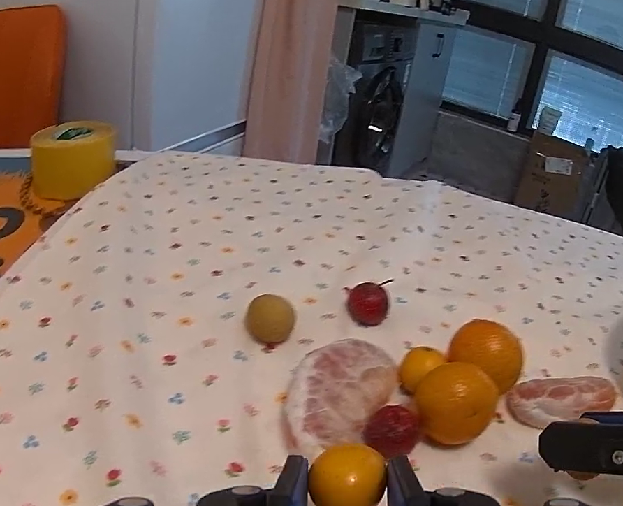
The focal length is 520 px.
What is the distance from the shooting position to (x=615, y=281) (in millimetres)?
422

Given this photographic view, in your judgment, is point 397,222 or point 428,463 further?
point 397,222

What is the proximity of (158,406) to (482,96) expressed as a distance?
2.853 meters

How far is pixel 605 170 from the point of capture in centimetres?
118.2

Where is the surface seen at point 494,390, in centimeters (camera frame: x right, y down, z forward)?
(8.6, 6.3, 22.8)

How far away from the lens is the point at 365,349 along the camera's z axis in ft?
0.861

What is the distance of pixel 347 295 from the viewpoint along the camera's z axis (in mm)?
329

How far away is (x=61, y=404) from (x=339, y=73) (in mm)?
1382

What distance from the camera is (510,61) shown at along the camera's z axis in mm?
2576

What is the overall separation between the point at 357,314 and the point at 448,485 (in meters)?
0.122

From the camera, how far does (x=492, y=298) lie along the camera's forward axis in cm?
35.2

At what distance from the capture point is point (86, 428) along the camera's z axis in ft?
0.680

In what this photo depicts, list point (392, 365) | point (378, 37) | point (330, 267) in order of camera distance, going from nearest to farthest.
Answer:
point (392, 365) < point (330, 267) < point (378, 37)

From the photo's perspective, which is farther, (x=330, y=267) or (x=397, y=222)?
(x=397, y=222)

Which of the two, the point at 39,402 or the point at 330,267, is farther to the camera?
the point at 330,267

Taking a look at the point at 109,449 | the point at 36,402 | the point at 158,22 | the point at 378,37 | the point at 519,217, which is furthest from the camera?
the point at 378,37

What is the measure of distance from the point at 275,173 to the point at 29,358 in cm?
31.7

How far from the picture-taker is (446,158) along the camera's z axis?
283.0 centimetres

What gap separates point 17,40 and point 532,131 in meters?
2.464

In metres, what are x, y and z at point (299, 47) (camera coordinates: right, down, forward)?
(-0.034, -0.491, 1.176)

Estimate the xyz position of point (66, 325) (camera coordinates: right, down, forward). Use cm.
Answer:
(-13.7, 3.5, 26.5)

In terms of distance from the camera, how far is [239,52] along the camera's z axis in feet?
3.585

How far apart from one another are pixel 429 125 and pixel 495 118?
0.397m
